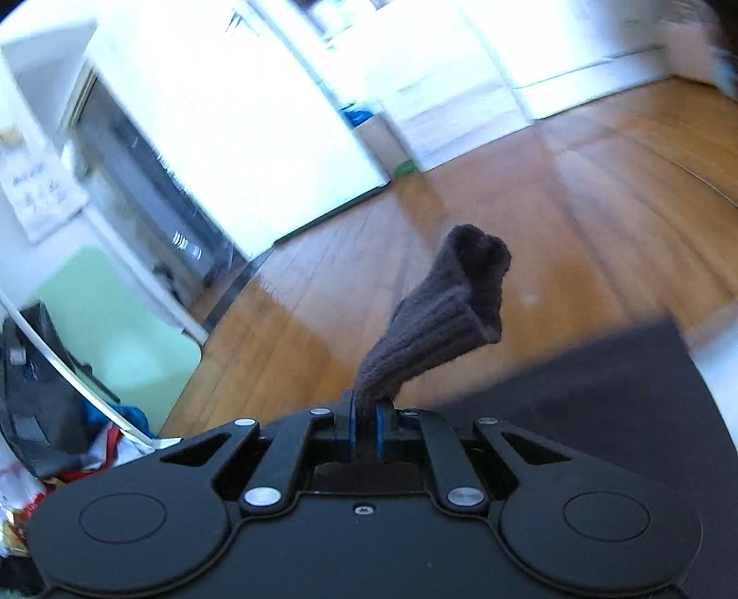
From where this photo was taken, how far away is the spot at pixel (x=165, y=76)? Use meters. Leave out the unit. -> 1.209
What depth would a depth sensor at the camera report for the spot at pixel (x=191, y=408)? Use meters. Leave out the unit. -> 0.615
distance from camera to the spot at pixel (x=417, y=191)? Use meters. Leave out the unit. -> 0.761
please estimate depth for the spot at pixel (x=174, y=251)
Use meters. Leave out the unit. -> 2.351
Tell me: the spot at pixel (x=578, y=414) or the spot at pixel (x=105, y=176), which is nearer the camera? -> spot at pixel (x=578, y=414)
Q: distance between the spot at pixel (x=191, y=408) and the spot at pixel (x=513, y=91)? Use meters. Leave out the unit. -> 1.344
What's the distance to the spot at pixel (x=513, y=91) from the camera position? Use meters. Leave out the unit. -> 0.924
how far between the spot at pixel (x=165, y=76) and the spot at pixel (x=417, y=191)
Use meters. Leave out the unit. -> 1.531
